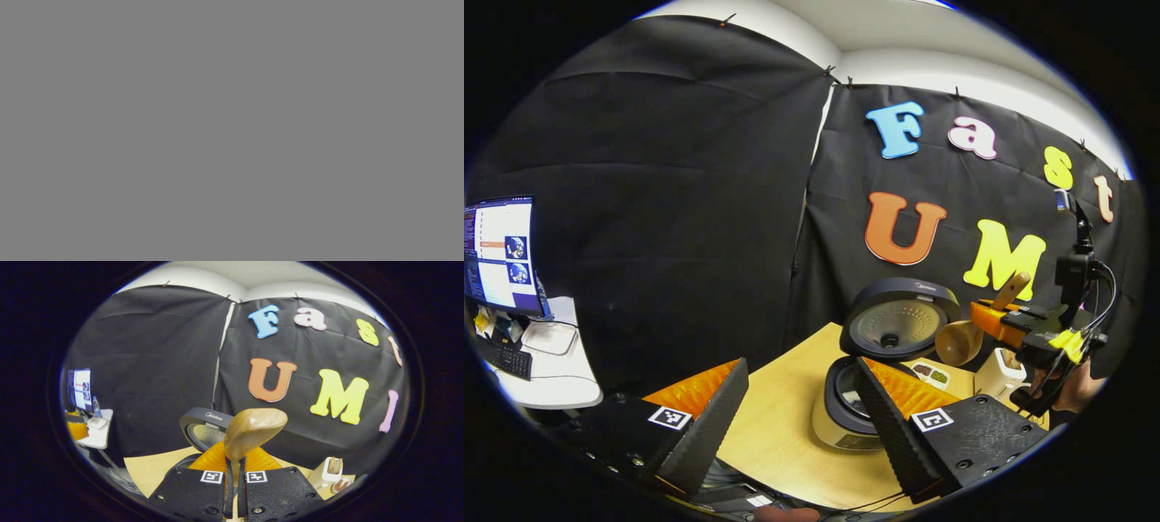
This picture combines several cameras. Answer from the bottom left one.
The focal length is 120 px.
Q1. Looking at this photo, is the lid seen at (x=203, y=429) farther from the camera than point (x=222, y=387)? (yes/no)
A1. No

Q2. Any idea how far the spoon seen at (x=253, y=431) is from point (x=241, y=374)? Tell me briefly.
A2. From the spoon seen at (x=253, y=431) to point (x=241, y=374) it is 0.829 m.

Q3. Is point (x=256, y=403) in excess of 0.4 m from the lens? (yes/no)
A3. Yes

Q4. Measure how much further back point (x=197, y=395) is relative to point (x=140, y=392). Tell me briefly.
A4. Measured from the camera, point (x=197, y=395) sits behind point (x=140, y=392) by 0.303 m.

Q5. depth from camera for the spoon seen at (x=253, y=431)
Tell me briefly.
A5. Seen from the camera, the spoon seen at (x=253, y=431) lies at a depth of 0.075 m.

